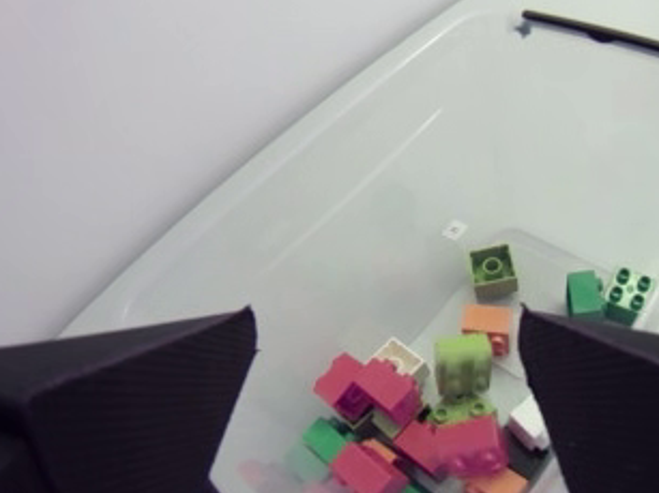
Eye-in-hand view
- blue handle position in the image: not in view
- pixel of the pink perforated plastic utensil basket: not in the image
